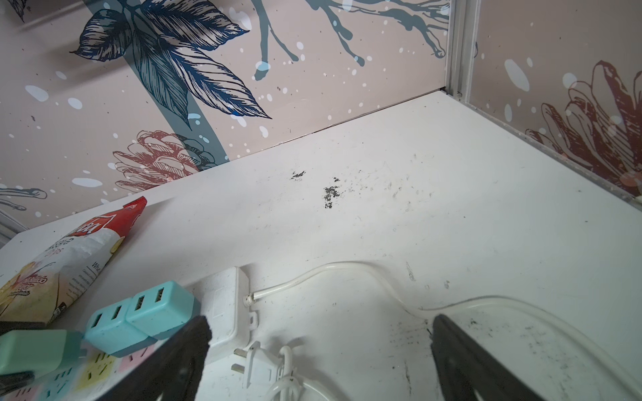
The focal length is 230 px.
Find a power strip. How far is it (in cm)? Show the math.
Location: (221, 290)
Endpoints: (214, 274), (234, 349)
Span in the image = √((234 − 214)² + (349 − 274)²) = 78 px
Actual span ≈ 8.2 cm
Depth = focal length × actual span ÷ span in the image = 230 × 8.2 ÷ 78 = 24.2 cm
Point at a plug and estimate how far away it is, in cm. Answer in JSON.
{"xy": [261, 371], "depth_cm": 18.5}
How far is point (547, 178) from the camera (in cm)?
26.5
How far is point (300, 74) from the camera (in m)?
0.493
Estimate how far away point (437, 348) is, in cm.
8.8
